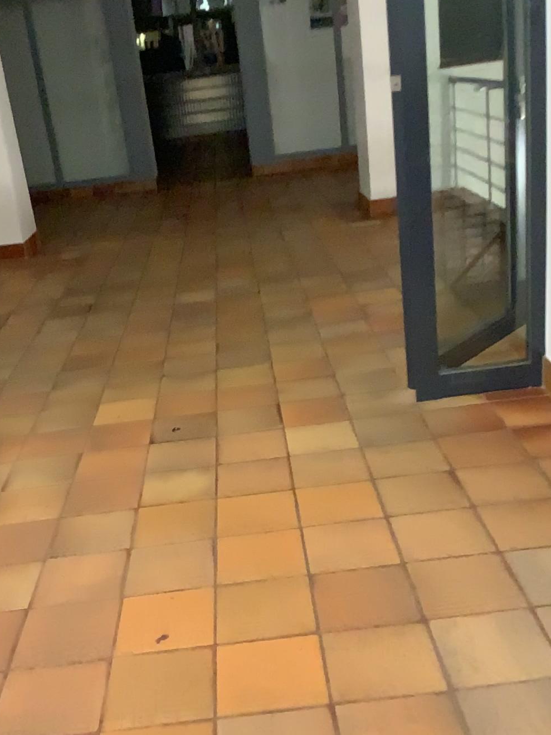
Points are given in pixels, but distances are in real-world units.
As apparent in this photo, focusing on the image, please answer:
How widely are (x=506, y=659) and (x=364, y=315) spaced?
8.81ft

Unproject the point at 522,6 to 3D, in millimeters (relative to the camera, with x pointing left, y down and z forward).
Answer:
(-812, -1184, 2947)

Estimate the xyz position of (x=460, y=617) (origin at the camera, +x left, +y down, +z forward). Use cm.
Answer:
(-44, 60, 212)

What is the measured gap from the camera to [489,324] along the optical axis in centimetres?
407

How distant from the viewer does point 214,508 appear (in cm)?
277

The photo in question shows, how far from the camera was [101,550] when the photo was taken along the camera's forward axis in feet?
8.51

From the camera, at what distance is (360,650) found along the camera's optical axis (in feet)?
6.71

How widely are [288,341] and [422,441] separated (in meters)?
1.33

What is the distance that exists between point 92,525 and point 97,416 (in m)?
0.92

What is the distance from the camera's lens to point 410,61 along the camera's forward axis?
3.03 meters

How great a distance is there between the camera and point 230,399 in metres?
3.63

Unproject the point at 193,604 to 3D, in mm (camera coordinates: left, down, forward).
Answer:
(215, 617, 2285)

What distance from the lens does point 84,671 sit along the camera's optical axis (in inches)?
81.4

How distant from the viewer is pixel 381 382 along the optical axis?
3.62m

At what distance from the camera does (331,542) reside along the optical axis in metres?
2.51

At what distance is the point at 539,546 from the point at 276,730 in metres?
0.92
